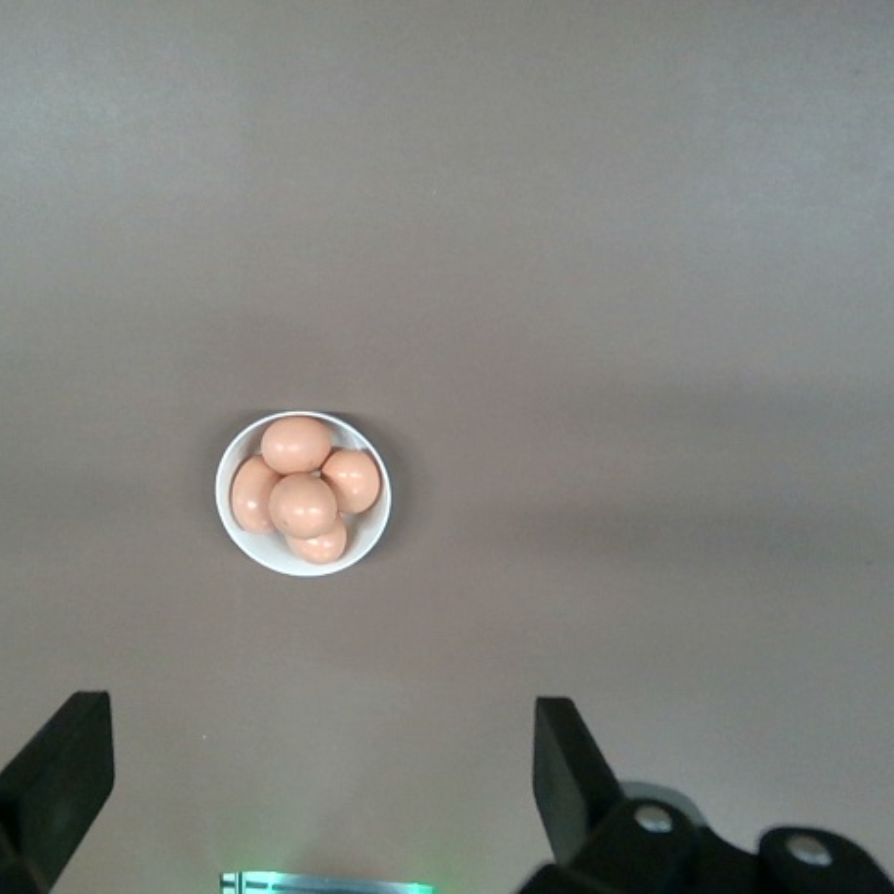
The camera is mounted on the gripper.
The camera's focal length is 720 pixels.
Is it more than 80 cm in a straight line from the gripper's fingertips to the brown egg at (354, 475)? Answer yes or no.
=> no
Please determine whether the bowl at (263, 548) exceeds 50 cm in straight-line distance from the gripper's fingertips. Answer yes or no.
=> no
